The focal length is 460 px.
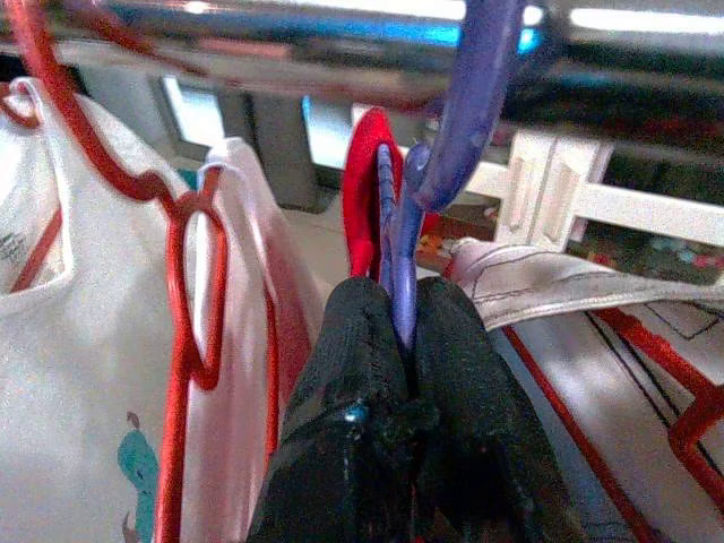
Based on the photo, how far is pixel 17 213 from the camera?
0.273 metres

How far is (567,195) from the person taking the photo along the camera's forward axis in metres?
0.805

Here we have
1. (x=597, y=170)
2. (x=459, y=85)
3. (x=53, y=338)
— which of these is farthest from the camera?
(x=597, y=170)

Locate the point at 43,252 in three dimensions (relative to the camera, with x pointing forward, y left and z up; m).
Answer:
(0.280, 0.198, 0.009)

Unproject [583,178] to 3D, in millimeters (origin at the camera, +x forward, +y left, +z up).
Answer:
(772, -381, 153)

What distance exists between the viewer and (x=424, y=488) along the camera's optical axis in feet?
0.207

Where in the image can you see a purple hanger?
[453, 126]

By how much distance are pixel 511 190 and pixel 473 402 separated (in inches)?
33.98

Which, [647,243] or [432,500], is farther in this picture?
[647,243]

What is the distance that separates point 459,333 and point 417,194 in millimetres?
23

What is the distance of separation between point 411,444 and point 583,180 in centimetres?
82.5

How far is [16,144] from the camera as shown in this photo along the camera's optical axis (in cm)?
27.7

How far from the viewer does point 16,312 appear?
0.238m

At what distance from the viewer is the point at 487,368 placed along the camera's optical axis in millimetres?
66

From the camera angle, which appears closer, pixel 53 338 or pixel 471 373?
pixel 471 373

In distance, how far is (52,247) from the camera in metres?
0.287

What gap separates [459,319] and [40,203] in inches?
12.28

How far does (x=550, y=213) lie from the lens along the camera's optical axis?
851 mm
